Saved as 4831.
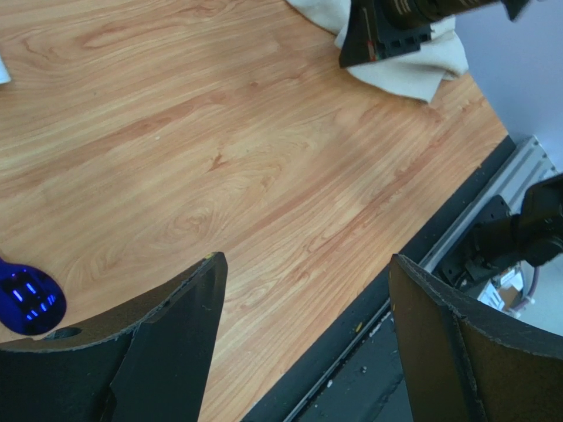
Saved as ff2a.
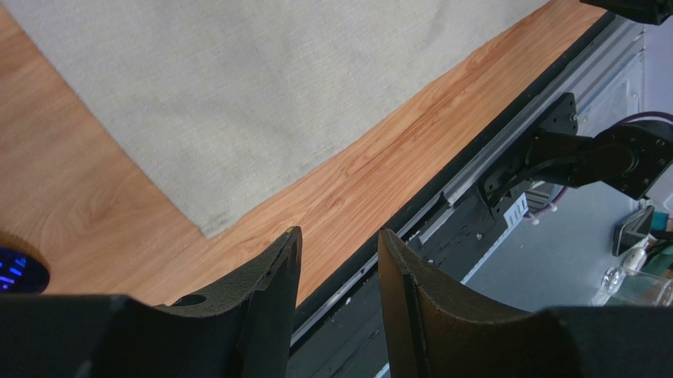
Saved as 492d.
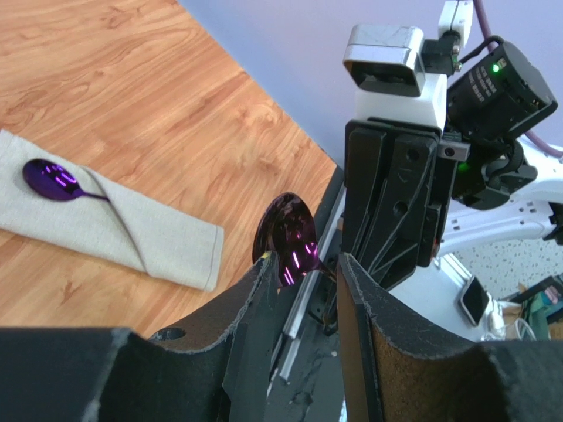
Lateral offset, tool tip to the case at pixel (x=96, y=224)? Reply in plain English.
The TCP must translate sideways to align with the case at pixel (x=96, y=224), by 219 millimetres to the left.
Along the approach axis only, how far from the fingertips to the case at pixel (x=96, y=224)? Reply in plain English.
The forward distance from the fingertips along the gripper's axis to the case at pixel (x=96, y=224) is 158 millimetres.
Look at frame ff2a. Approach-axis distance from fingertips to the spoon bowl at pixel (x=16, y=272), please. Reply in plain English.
Measured along the approach axis, the fingertips are short of the spoon bowl at pixel (x=16, y=272) by 8 millimetres.
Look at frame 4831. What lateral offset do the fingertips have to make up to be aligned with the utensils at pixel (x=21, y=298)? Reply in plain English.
Taken left-right from the claw, the utensils at pixel (x=21, y=298) are located 203 millimetres to the left.
